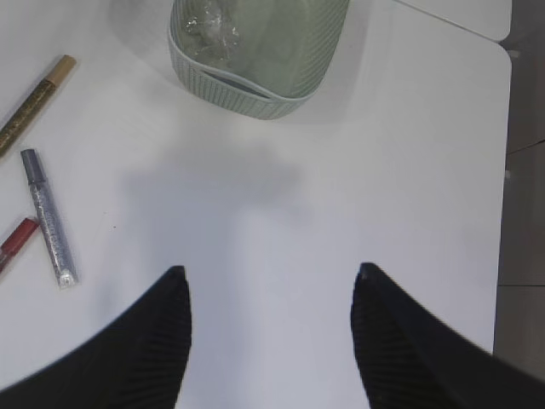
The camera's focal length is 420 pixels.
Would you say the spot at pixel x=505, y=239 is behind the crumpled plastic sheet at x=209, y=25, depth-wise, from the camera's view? Yes
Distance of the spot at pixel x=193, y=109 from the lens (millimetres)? Approximately 445 millimetres.
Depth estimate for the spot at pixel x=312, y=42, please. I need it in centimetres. 47 centimetres or so.
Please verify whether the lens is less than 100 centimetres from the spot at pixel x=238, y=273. Yes
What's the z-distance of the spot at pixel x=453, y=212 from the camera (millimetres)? Close to 503 millimetres.
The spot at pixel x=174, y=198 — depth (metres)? Roughly 0.42 metres.
